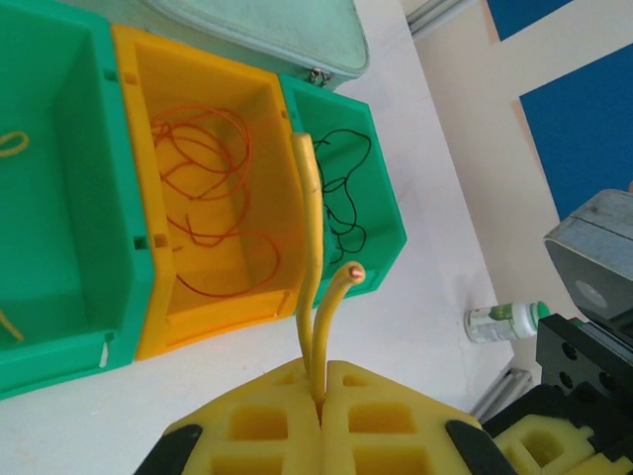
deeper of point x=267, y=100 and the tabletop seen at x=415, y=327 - The tabletop seen at x=415, y=327.
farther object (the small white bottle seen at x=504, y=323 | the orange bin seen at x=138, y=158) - The small white bottle.
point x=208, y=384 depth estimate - 27 cm.
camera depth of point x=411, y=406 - 7 cm.
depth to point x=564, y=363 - 15 cm.
